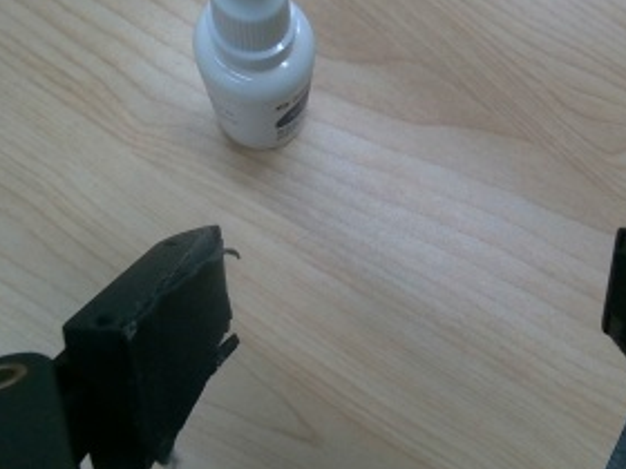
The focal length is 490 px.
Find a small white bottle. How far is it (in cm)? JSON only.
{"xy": [253, 41], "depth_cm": 10.7}
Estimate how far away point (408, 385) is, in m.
0.166
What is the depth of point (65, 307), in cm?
15.0
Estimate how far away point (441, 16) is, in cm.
18.6
